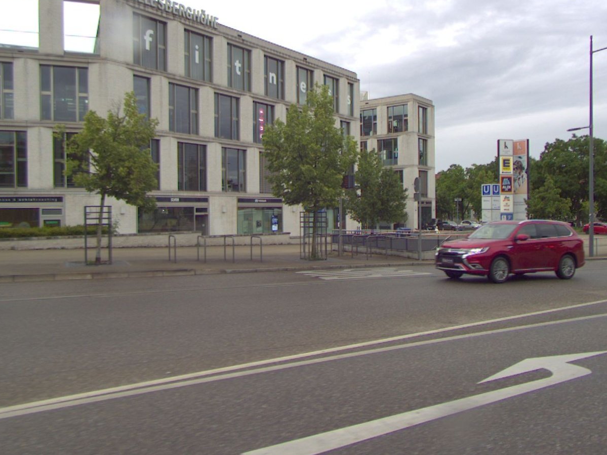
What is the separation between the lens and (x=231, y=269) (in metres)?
15.7

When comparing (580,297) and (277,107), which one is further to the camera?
(277,107)

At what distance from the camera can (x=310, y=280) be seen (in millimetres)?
13424

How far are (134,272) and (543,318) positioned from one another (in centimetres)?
1074

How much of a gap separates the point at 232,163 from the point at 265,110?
234 inches

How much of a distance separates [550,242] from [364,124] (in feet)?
209

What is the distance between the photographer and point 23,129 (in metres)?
28.9

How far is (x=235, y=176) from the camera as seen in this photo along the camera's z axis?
149ft

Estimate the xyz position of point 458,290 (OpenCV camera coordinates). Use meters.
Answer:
(3.40, 1.32, 11.29)

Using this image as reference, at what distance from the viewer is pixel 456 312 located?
8389 mm

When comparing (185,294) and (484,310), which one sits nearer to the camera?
(484,310)

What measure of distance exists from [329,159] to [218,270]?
6440 millimetres

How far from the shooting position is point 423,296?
10.4 meters

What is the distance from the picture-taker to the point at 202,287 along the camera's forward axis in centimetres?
1189

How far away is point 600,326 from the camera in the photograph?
7248 millimetres

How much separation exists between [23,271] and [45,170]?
60.6 ft

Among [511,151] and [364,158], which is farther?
[511,151]

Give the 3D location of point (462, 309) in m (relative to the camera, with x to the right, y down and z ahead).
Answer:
(2.68, 1.33, 8.66)

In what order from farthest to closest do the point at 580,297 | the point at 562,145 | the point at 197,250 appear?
1. the point at 562,145
2. the point at 197,250
3. the point at 580,297

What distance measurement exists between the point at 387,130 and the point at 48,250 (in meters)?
51.4

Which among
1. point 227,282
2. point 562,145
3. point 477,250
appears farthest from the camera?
point 562,145

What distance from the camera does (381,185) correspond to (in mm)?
35249

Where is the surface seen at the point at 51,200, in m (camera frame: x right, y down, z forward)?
(-15.28, -1.57, 29.25)
